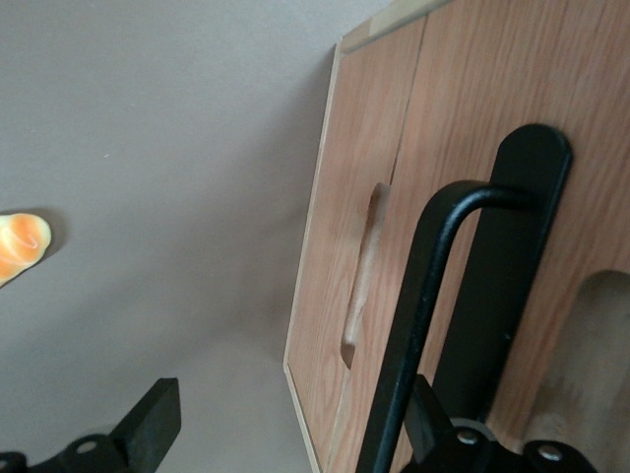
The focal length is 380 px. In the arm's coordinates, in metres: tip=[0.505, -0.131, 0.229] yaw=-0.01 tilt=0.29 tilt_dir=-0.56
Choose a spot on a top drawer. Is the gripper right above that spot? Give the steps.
Top drawer: at (464, 118)
Spot straight below the gripper: (245, 227)
Gap right in the image ≈ 0.080 m
Gap up in the image ≈ 0.100 m
Image right, in the arm's axes = (cos(yaw), sin(yaw)) = (cos(-0.01), sin(-0.01)) = (1.000, -0.010)
Image up, in the arm's axes = (-sin(yaw), cos(yaw)) = (0.010, 1.000)
Move = gap right * image right + gap up * image up = 0.080 * (1.000, -0.010) + 0.100 * (0.010, 1.000) = (0.081, 0.099) m
Target = tip + move = (0.505, -0.131) + (0.081, 0.099) = (0.586, -0.032) m
Length of the move = sqrt(0.081^2 + 0.099^2) = 0.128 m
Lined up (within 0.02 m)? 0.128 >= 0.02, so no
